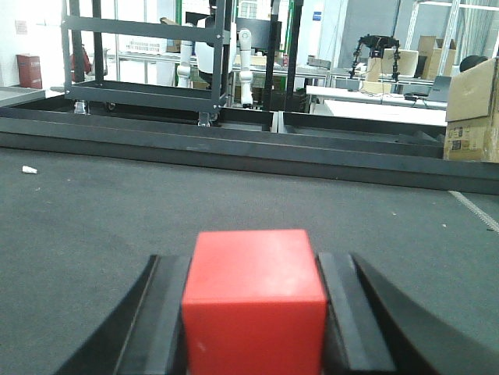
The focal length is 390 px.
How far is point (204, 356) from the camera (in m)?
0.09
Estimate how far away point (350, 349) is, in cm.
9.8
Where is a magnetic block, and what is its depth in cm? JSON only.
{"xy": [255, 308], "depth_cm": 8.8}
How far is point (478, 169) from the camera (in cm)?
94.1
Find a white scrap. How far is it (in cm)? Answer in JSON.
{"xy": [29, 169], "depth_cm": 87.9}
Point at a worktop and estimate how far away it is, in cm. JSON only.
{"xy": [390, 211], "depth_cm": 82.5}
